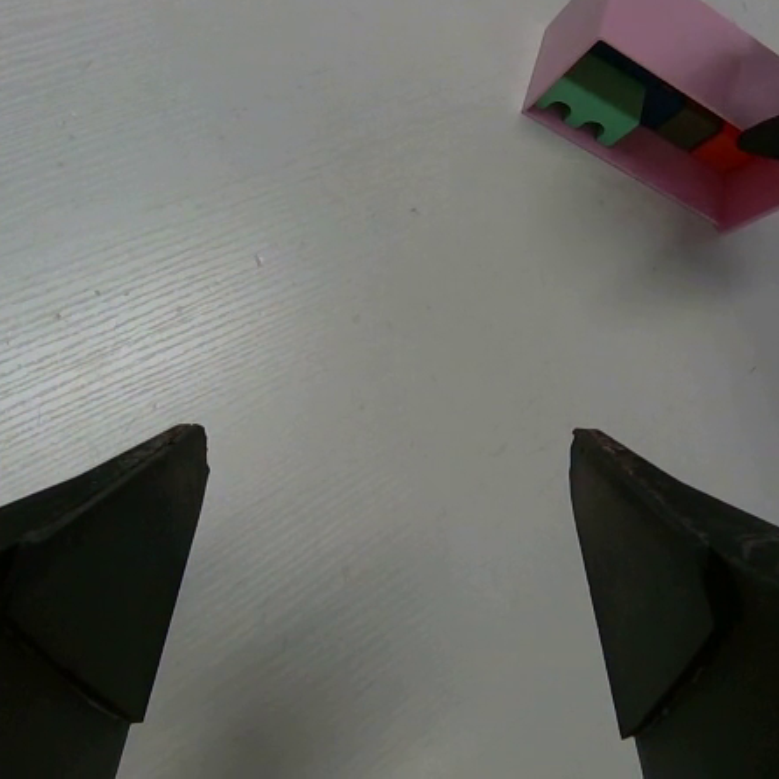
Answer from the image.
Input: Sweeping left in the camera image, does the gripper travel away from or toward the blocks?
Output: away from
Input: If only the right half of the picture were kept, would the blocks be cropped out?
Output: no
